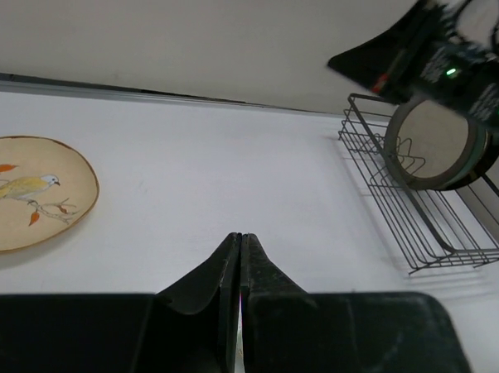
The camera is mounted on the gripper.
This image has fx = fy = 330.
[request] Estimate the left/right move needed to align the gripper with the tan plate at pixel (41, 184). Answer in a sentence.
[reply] The sideways correction needed to align the end effector with the tan plate at pixel (41, 184) is 292 millimeters to the left.
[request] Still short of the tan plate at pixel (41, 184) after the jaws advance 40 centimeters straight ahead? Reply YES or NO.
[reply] NO
